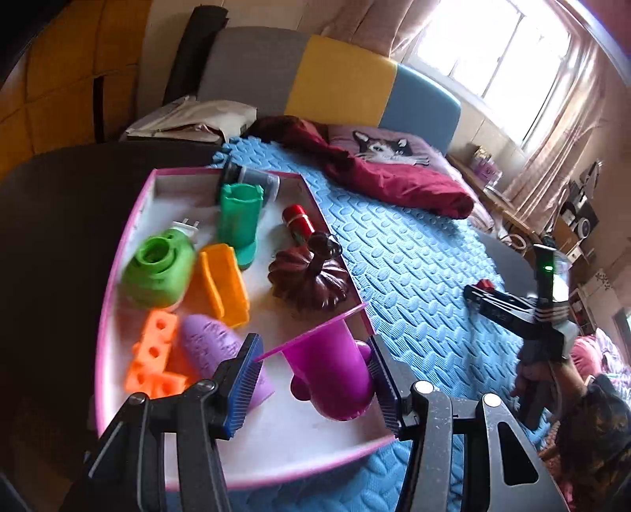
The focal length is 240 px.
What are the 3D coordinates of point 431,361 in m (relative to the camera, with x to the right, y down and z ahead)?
(0.118, 0.087, 0.212)

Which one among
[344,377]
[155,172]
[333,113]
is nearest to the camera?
[344,377]

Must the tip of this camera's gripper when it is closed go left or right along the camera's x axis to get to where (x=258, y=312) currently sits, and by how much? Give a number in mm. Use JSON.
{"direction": "left", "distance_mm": 44}

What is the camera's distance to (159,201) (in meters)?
0.23

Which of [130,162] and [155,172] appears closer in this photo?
[155,172]

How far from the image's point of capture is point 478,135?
107.5 centimetres

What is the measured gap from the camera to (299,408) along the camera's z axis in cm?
15.0

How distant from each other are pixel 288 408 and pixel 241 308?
7.7 cm

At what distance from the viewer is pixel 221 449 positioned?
116mm

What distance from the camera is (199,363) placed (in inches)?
4.91

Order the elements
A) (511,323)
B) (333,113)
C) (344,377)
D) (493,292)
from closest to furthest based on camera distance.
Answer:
(344,377) → (511,323) → (493,292) → (333,113)

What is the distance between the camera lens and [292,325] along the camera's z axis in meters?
0.19

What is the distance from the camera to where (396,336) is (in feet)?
0.71

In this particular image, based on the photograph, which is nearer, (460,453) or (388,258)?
(460,453)

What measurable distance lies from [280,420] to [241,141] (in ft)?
1.44

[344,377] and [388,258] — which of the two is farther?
[388,258]

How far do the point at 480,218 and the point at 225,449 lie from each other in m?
0.81

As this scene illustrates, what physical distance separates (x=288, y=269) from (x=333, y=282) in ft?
0.12

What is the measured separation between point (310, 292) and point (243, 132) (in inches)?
24.73

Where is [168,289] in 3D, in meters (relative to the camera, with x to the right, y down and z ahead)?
(-0.098, 0.010, 0.144)

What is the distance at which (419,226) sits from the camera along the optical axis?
0.38 meters

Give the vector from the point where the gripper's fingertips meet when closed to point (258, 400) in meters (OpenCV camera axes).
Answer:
(-0.032, 0.039, -0.004)

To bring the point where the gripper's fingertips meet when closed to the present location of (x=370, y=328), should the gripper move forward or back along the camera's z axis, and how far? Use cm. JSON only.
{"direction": "forward", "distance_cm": 4.4}

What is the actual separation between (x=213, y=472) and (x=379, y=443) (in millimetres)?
125

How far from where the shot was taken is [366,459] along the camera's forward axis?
0.14m

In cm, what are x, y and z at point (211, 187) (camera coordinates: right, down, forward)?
(-12.3, -10.6, 26.0)

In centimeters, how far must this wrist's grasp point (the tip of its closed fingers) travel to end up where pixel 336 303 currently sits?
5.5
